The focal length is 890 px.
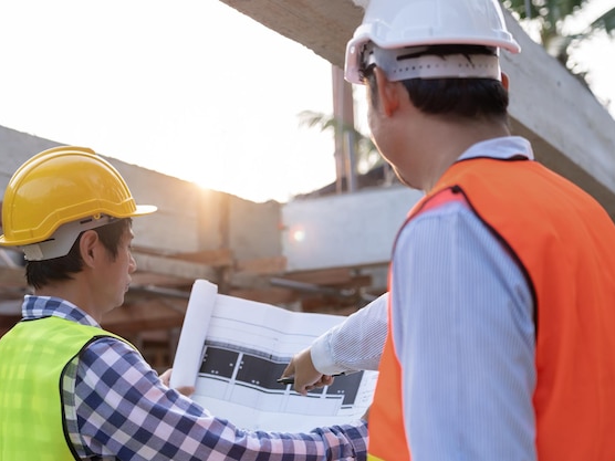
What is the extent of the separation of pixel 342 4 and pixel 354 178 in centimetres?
823

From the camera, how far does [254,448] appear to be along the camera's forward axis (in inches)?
75.9

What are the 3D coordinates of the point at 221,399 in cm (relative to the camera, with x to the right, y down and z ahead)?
(-21, 41, 218)

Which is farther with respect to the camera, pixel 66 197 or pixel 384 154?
pixel 66 197

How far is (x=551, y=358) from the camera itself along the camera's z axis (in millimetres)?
1068

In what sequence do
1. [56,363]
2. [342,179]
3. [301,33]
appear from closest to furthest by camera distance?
[56,363] → [301,33] → [342,179]

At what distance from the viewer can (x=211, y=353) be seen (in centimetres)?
221

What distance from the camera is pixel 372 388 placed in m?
2.15

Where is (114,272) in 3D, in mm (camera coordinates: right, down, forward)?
(-478, 104, 2207)

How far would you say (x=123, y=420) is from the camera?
1829 millimetres

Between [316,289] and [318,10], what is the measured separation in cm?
636

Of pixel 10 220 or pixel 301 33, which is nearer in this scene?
pixel 10 220

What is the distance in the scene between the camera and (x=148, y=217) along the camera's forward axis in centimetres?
735

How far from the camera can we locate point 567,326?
3.50 ft

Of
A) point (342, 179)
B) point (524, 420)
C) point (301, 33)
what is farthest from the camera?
point (342, 179)

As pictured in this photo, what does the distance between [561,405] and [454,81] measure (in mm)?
457

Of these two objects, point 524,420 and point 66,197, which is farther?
point 66,197

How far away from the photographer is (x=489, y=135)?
1.25 m

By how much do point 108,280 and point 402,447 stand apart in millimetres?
1215

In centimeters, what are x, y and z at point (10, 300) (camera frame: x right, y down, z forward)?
(-326, 77, 978)

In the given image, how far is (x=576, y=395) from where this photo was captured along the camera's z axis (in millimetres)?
1078

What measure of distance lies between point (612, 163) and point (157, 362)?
9.91 metres

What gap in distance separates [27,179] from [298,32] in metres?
1.03
